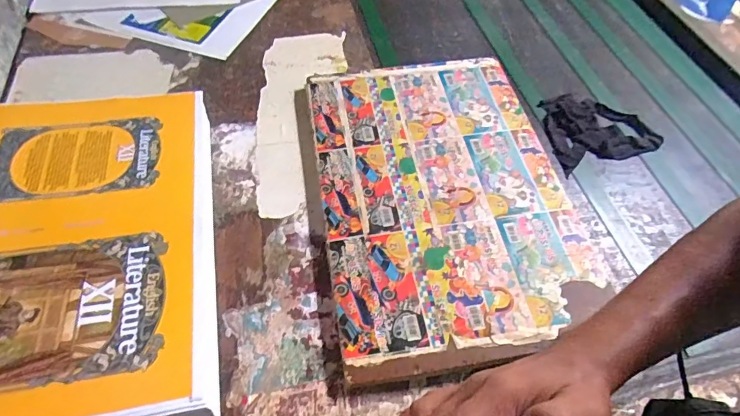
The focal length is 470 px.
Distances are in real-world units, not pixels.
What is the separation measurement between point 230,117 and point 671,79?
0.92 meters

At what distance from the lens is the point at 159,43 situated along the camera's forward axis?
86.8 centimetres

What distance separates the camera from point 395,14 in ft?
3.60

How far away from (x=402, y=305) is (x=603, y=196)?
0.48 metres

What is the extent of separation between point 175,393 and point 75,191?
29.4 cm

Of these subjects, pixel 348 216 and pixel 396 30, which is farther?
pixel 396 30

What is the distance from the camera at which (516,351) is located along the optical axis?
0.52m

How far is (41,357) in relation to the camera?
0.45 m

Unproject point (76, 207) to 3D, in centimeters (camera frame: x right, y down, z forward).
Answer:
(-35.0, -0.1, 55.5)

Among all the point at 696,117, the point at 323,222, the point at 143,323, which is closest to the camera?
the point at 143,323

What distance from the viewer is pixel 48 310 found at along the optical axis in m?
0.48

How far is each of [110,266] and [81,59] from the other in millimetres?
481

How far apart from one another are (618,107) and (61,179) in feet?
3.17

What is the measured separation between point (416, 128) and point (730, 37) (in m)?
0.92

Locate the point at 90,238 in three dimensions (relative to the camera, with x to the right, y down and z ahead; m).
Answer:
(-0.318, 0.035, 0.531)

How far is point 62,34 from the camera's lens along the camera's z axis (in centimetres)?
87.8

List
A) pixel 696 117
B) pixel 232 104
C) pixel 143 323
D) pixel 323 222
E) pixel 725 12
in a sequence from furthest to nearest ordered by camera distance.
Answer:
pixel 725 12 → pixel 696 117 → pixel 232 104 → pixel 323 222 → pixel 143 323

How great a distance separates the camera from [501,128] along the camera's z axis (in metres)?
0.71

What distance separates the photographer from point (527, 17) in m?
1.14

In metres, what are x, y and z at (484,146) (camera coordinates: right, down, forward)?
(0.170, -0.091, 0.693)

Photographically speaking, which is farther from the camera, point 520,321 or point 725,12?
point 725,12

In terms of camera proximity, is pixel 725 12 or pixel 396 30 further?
pixel 725 12

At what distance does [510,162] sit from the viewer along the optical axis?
26.48 inches
